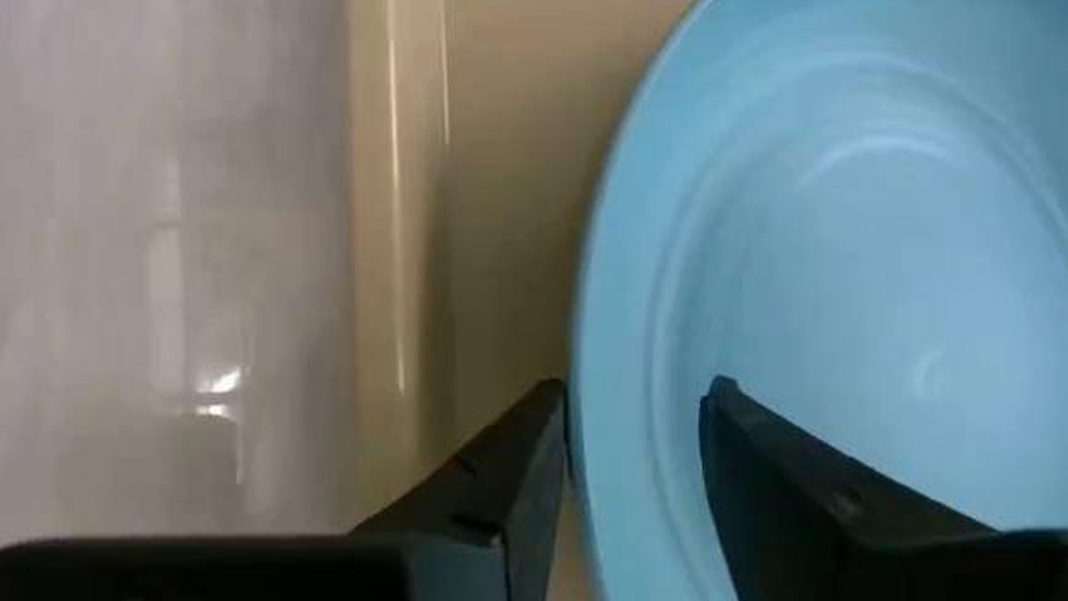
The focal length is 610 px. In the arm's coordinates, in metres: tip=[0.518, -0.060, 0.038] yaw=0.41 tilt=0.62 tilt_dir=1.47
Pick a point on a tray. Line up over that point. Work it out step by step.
Tray: pixel (496, 287)
Spot straight below the gripper: (587, 414)
Error right in the picture ≈ -0.022 m
Error up in the picture ≈ 0.027 m
Picture right, in the arm's axes = (cos(yaw), sin(yaw)) = (cos(0.41), sin(0.41)) = (0.917, 0.399)
Picture up, in the arm's axes = (-sin(yaw), cos(yaw)) = (-0.399, 0.917)
Move = error right × picture right + error up × picture up = -0.022 × (0.917, 0.399) + 0.027 × (-0.399, 0.917) = (-0.031, 0.016) m
Target = tip + move = (0.518, -0.060) + (-0.031, 0.016) = (0.487, -0.044) m
Distance to move = √((-0.031)² + 0.016²) = 0.035 m
Already lined up (within 0.02 m)? 0.035 ≥ 0.02, so no
